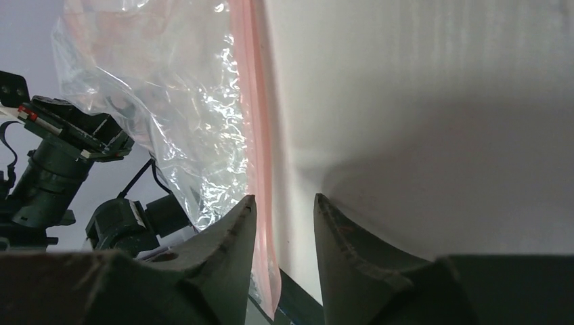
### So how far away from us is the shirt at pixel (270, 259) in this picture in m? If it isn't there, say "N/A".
N/A

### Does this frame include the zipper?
yes

